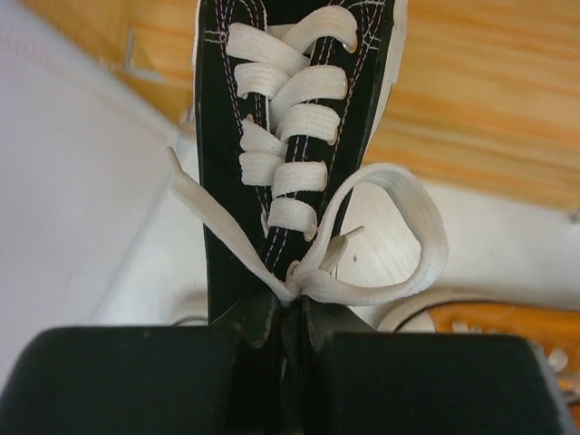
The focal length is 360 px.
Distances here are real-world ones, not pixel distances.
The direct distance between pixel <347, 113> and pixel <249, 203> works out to 4.6 centimeters.
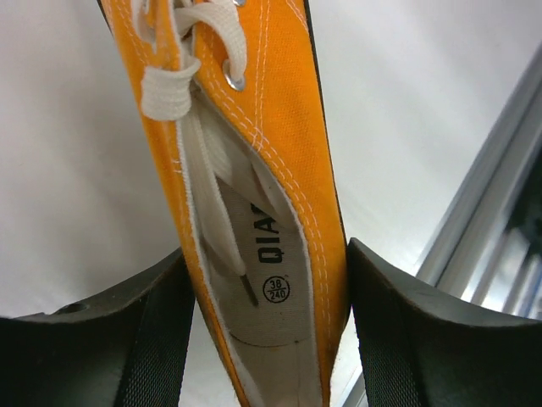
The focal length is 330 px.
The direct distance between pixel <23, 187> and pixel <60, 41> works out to 6.5 centimeters.
